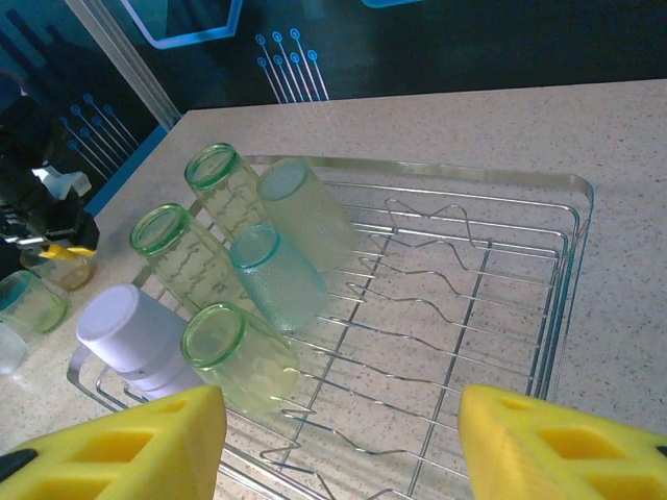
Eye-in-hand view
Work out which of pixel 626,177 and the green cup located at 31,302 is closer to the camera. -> Pixel 626,177 sits closer.
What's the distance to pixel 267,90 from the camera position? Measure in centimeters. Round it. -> It's 79 centimeters away.
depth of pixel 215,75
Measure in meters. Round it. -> It's about 0.81 meters away.
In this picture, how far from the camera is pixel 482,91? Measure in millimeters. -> That's 614 millimeters.
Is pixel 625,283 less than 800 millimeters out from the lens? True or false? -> True.
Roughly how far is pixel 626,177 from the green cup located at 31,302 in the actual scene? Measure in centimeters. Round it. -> Roughly 78 centimeters in a straight line.
